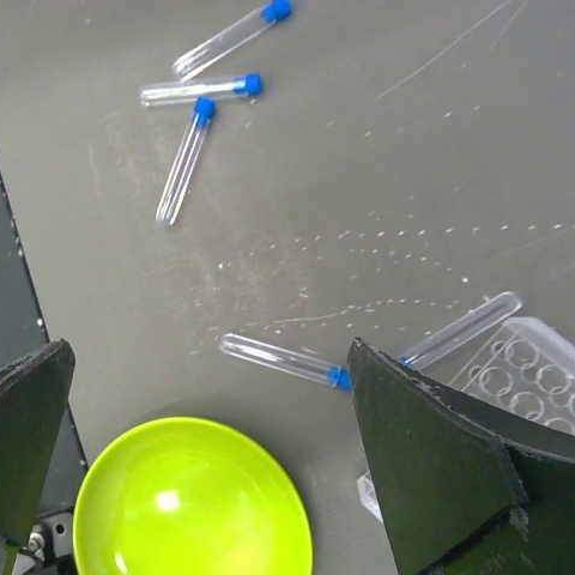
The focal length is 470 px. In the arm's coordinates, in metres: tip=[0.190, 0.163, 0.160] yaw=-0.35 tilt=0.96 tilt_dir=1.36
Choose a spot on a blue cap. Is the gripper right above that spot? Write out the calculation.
Blue cap: pixel (204, 107)
Spot straight below the gripper: (260, 341)
Gap right in the image ~ -0.036 m
Gap up in the image ~ 0.153 m
Image right, in the arm's axes = (cos(yaw), sin(yaw)) = (cos(-0.35), sin(-0.35)) = (0.939, -0.343)
Image up, in the arm's axes = (-sin(yaw), cos(yaw)) = (0.343, 0.939)
Move = gap right * image right + gap up * image up = -0.036 * (0.939, -0.343) + 0.153 * (0.343, 0.939) = (0.019, 0.156) m
New position = tip + move = (0.190, 0.163) + (0.019, 0.156) = (0.209, 0.319) m
Length of the move = sqrt(0.019**2 + 0.156**2) = 0.157 m
Lined up (within 0.02 m)? 0.157 >= 0.02, so no
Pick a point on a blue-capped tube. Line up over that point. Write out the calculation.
Blue-capped tube: pixel (186, 161)
Spot straight below the gripper: (260, 341)
Gap right in the image ~ -0.051 m
Gap up in the image ~ 0.121 m
Image right, in the arm's axes = (cos(yaw), sin(yaw)) = (cos(-0.35), sin(-0.35)) = (0.939, -0.343)
Image up, in the arm's axes = (-sin(yaw), cos(yaw)) = (0.343, 0.939)
Move = gap right * image right + gap up * image up = -0.051 * (0.939, -0.343) + 0.121 * (0.343, 0.939) = (-0.006, 0.131) m
New position = tip + move = (0.190, 0.163) + (-0.006, 0.131) = (0.184, 0.294) m
Length of the move = sqrt((-0.006)**2 + 0.131**2) = 0.131 m
Lined up before moving (within 0.02 m)? 0.131 >= 0.02, so no
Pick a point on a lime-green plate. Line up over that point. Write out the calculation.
Lime-green plate: pixel (182, 496)
Spot straight below the gripper: (260, 341)
Gap right in the image ~ -0.050 m
Gap up in the image ~ -0.100 m
Image right, in the arm's axes = (cos(yaw), sin(yaw)) = (cos(-0.35), sin(-0.35)) = (0.939, -0.343)
Image up, in the arm's axes = (-sin(yaw), cos(yaw)) = (0.343, 0.939)
Move = gap right * image right + gap up * image up = -0.050 * (0.939, -0.343) + (-0.100) * (0.343, 0.939) = (-0.081, -0.077) m
New position = tip + move = (0.190, 0.163) + (-0.081, -0.077) = (0.109, 0.086) m
Length of the move = sqrt((-0.081)**2 + (-0.077)**2) = 0.112 m
Lined up before moving (within 0.02 m)? 0.112 >= 0.02, so no
